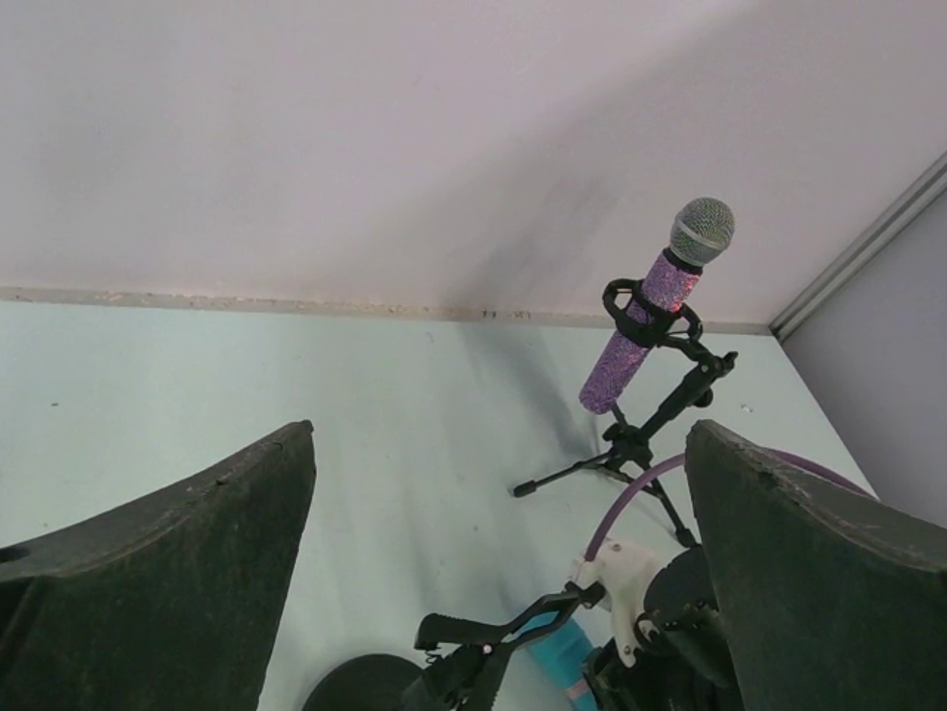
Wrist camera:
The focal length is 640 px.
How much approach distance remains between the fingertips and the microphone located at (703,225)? Something like 337 millimeters.
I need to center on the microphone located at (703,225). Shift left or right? Right, judging by the image.
